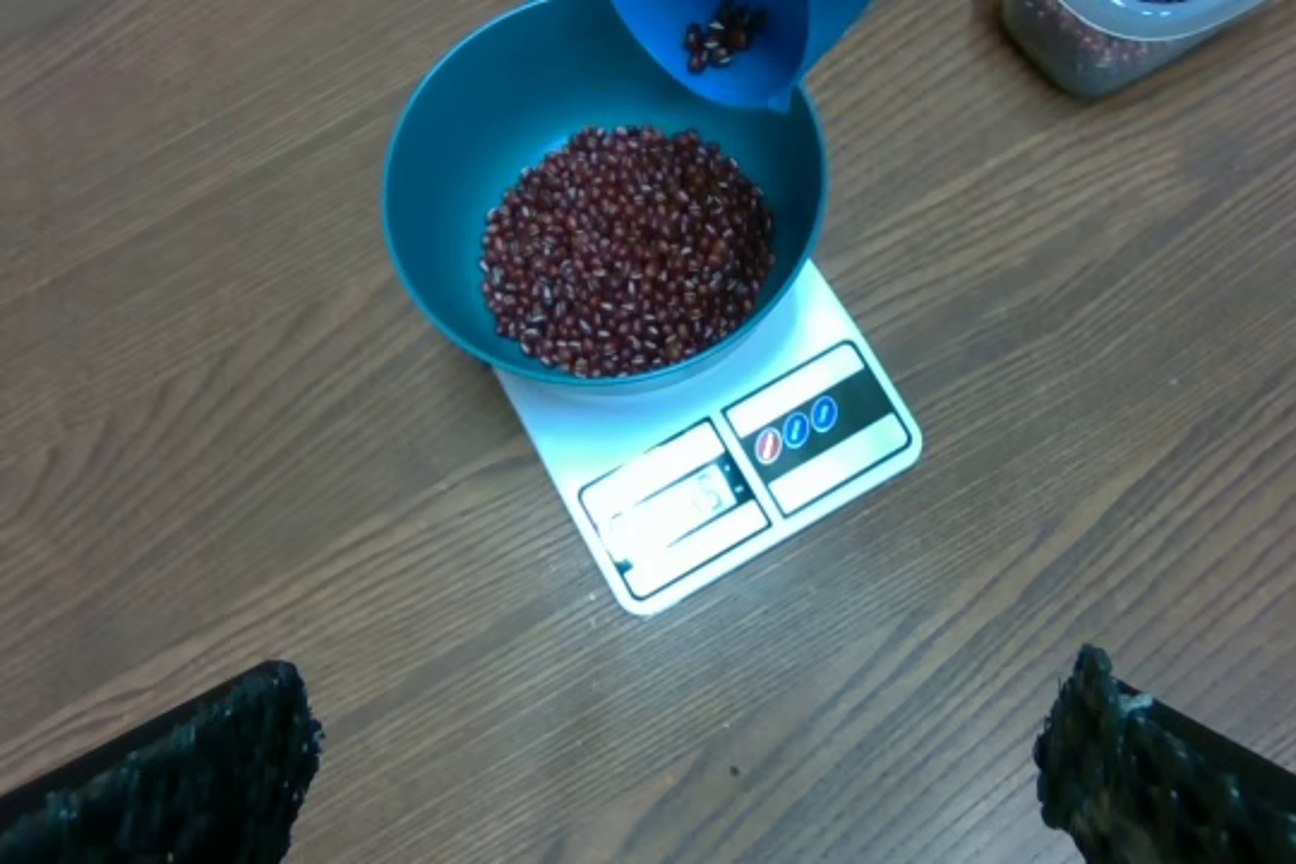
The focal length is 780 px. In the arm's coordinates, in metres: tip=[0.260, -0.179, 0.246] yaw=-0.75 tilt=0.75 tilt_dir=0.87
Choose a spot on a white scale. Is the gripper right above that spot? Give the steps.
White scale: pixel (699, 466)
Going straight down, the gripper lands at: (716, 681)
Error right in the picture ≈ -0.007 m
Error up in the picture ≈ 0.090 m
Picture right, in the arm's axes = (cos(yaw), sin(yaw)) = (cos(-0.75), sin(-0.75)) = (0.732, -0.682)
Picture up, in the arm's axes = (-sin(yaw), cos(yaw)) = (0.682, 0.732)
Move = error right · picture right + error up · picture up = -0.007 · (0.732, -0.682) + 0.090 · (0.682, 0.732) = (0.056, 0.071) m
Target = tip + move = (0.260, -0.179) + (0.056, 0.071) = (0.316, -0.108) m
Distance to move = √(0.056² + 0.071²) = 0.090 m
Lined up (within 0.02 m)? 0.090 ≥ 0.02, so no
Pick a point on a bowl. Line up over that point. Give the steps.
Bowl: pixel (550, 73)
Going straight down, the gripper lands at: (716, 681)
Error right in the picture ≈ -0.071 m
Error up in the picture ≈ 0.249 m
Picture right, in the arm's axes = (cos(yaw), sin(yaw)) = (cos(-0.75), sin(-0.75)) = (0.732, -0.682)
Picture up, in the arm's axes = (-sin(yaw), cos(yaw)) = (0.682, 0.732)
Move = error right · picture right + error up · picture up = -0.071 · (0.732, -0.682) + 0.249 · (0.682, 0.732) = (0.118, 0.231) m
Target = tip + move = (0.260, -0.179) + (0.118, 0.231) = (0.378, 0.052) m
Distance to move = √(0.118² + 0.231²) = 0.259 m
Lined up before moving (within 0.02 m)? 0.259 ≥ 0.02, so no
